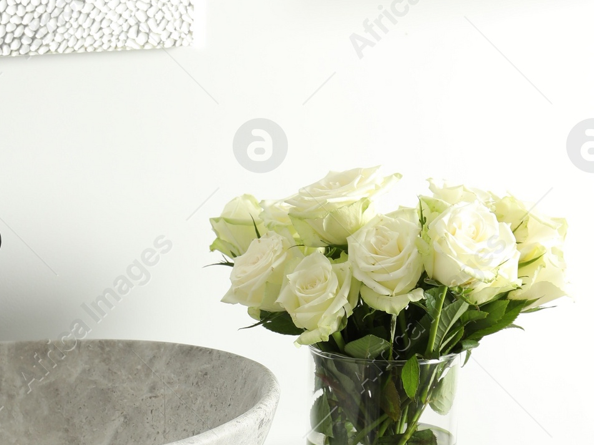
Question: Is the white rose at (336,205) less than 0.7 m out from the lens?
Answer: no

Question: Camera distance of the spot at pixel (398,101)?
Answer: roughly 1.96 m

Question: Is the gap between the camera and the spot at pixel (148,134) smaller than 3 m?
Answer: yes

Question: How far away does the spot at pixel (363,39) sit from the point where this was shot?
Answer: roughly 1.94 m

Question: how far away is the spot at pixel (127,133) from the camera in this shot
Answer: roughly 1.86 m

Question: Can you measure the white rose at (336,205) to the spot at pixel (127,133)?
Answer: roughly 0.26 m

